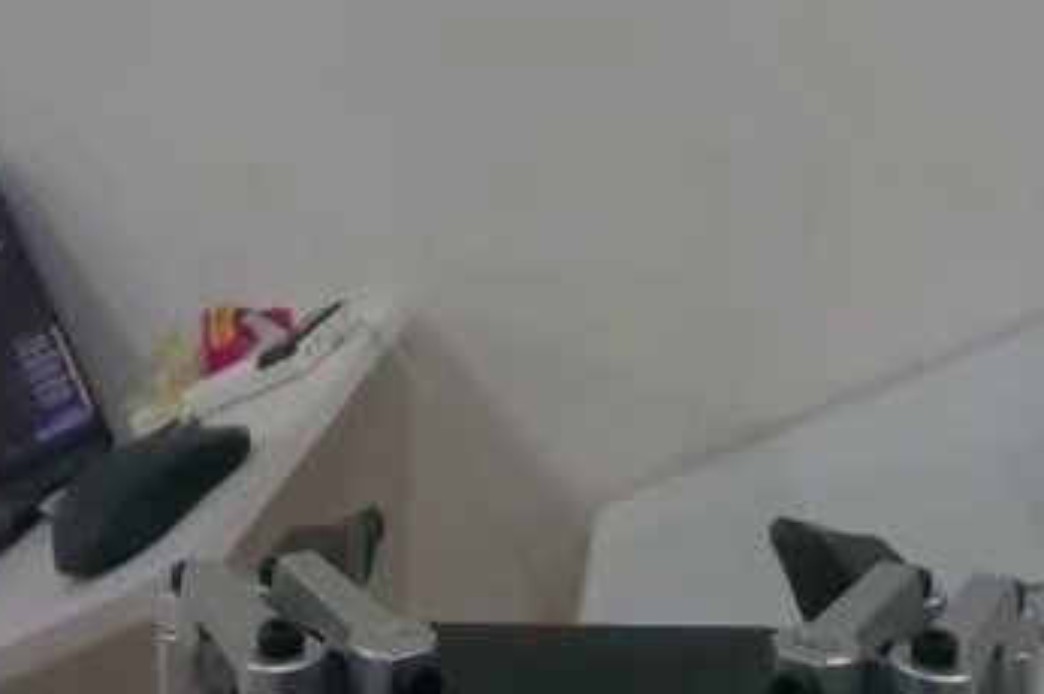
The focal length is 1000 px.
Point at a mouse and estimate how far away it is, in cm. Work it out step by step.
Position in the image: (137, 490)
Edges: (56, 551), (230, 426)
Span in pixels = √((230 - 56)² + (551 - 426)²) = 214 px
True span ≈ 9.8 cm
Depth = focal length · true span / span in pixels = 1000 · 9.8 / 214 = 45.8 cm
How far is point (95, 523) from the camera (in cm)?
45.2
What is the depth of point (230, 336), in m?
0.701
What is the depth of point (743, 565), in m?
0.581
